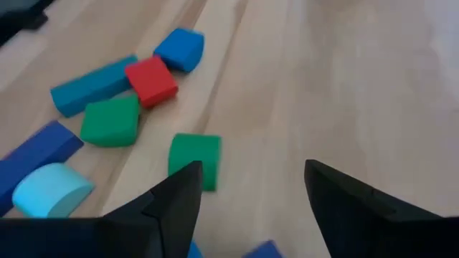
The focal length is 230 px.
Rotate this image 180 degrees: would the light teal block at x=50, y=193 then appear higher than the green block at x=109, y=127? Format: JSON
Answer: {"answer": "yes"}
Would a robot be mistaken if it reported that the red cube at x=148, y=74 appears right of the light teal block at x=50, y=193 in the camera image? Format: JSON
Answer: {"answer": "no"}
